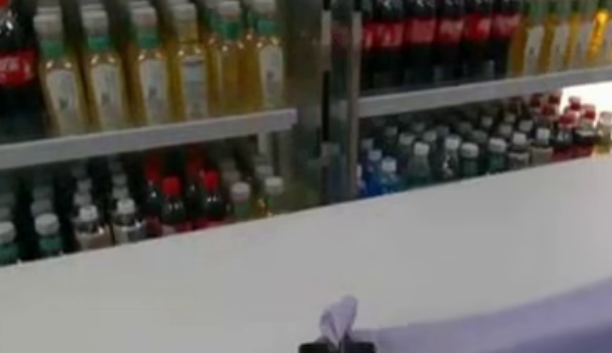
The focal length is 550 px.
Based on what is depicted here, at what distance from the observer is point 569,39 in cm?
129.6

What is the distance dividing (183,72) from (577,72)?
911 millimetres

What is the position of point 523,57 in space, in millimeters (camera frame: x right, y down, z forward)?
(491, -267, 1265)

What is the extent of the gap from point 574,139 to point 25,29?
1.216 metres

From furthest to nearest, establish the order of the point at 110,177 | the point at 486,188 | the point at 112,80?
the point at 110,177 > the point at 112,80 > the point at 486,188

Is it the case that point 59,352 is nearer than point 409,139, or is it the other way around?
point 59,352

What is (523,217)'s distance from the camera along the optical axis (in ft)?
1.723

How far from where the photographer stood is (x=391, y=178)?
121.4 cm

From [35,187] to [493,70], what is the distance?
1.006 metres

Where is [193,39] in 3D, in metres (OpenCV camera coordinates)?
(-0.197, -0.238, 0.979)

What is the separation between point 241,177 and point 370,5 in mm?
434

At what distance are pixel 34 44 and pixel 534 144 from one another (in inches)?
43.17

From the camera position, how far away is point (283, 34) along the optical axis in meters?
1.051

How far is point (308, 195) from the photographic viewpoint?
1106mm

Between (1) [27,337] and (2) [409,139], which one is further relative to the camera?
(2) [409,139]

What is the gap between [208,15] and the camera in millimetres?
1002

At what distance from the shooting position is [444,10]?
1.150 m

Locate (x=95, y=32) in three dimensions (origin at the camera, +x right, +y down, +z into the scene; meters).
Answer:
(-0.343, -0.233, 0.909)

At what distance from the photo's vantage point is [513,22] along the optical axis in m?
1.211

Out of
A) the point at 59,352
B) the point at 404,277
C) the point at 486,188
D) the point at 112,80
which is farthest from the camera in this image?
the point at 112,80

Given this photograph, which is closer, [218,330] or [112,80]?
[218,330]

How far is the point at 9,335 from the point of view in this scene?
1.201ft

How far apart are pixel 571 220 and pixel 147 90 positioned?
712 mm
